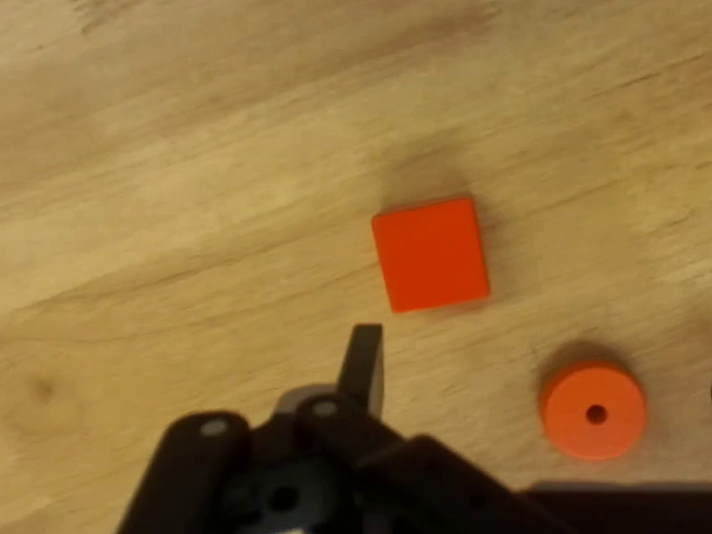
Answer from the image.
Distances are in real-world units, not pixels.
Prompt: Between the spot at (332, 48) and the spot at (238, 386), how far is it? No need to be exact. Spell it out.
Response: one hundred twenty-nine millimetres

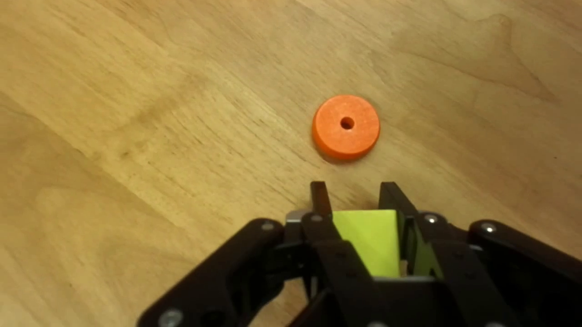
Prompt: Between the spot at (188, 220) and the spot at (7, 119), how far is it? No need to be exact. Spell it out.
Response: one hundred twenty millimetres

